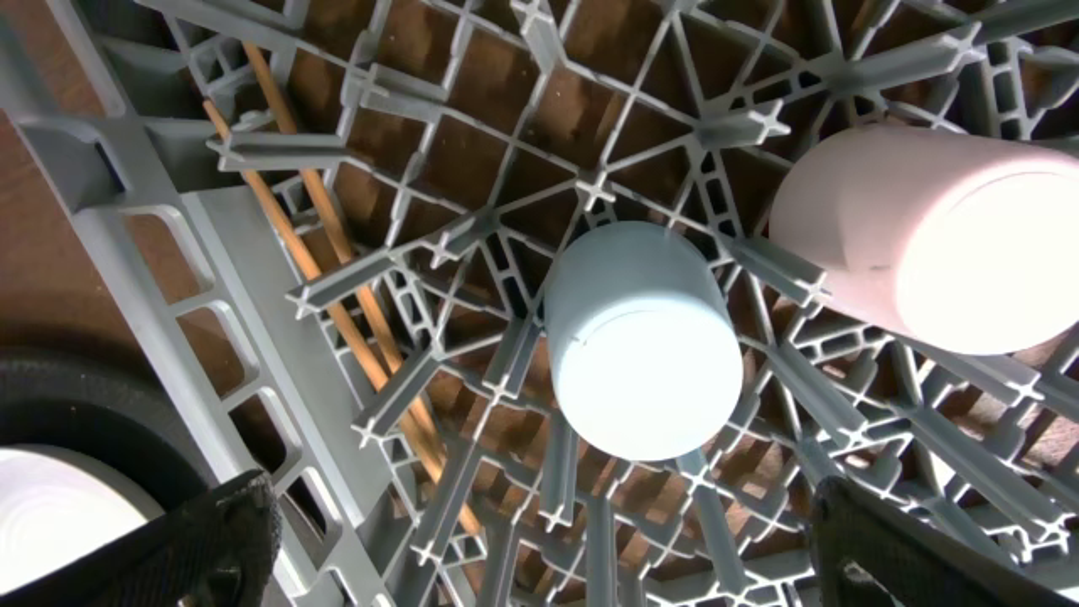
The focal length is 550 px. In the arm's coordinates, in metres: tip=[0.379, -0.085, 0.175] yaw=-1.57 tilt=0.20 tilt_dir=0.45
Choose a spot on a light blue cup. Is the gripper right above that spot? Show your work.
Light blue cup: at (649, 344)
Where the gripper would land: (558, 355)
Error right in the image ~ 0.027 m
Error up in the image ~ 0.005 m
Image right, in the arm's axes = (cos(yaw), sin(yaw)) = (cos(-1.57), sin(-1.57)) = (0.001, -1.000)
Image up, in the arm's axes = (-sin(yaw), cos(yaw)) = (1.000, 0.001)
Move = error right * image right + error up * image up = 0.027 * (0.001, -1.000) + 0.005 * (1.000, 0.001) = (0.005, -0.027) m
New position = tip + move = (0.379, -0.085) + (0.005, -0.027) = (0.384, -0.112) m
Distance to move = sqrt(0.005**2 + (-0.027)**2) = 0.027 m
Lined up (within 0.02 m)? 0.027 >= 0.02, so no
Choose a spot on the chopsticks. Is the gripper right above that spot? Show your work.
Chopsticks: at (294, 240)
Where the gripper would land: (558, 355)
Error right in the image ~ -0.128 m
Error up in the image ~ 0.022 m
Image right, in the arm's axes = (cos(yaw), sin(yaw)) = (cos(-1.57), sin(-1.57)) = (0.001, -1.000)
Image up, in the arm's axes = (-sin(yaw), cos(yaw)) = (1.000, 0.001)
Move = error right * image right + error up * image up = -0.128 * (0.001, -1.000) + 0.022 * (1.000, 0.001) = (0.022, 0.128) m
New position = tip + move = (0.379, -0.085) + (0.022, 0.128) = (0.401, 0.043) m
Distance to move = sqrt(0.022**2 + 0.128**2) = 0.130 m
Lined up (within 0.02 m)? 0.130 >= 0.02, so no
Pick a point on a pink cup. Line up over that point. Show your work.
Pink cup: at (936, 228)
Where the gripper would land: (558, 355)
Error right in the image ~ 0.102 m
Error up in the image ~ 0.041 m
Image right, in the arm's axes = (cos(yaw), sin(yaw)) = (cos(-1.57), sin(-1.57)) = (0.001, -1.000)
Image up, in the arm's axes = (-sin(yaw), cos(yaw)) = (1.000, 0.001)
Move = error right * image right + error up * image up = 0.102 * (0.001, -1.000) + 0.041 * (1.000, 0.001) = (0.041, -0.102) m
New position = tip + move = (0.379, -0.085) + (0.041, -0.102) = (0.420, -0.187) m
Distance to move = sqrt(0.041**2 + (-0.102)**2) = 0.110 m
Lined up before moving (within 0.02 m)? 0.110 >= 0.02, so no
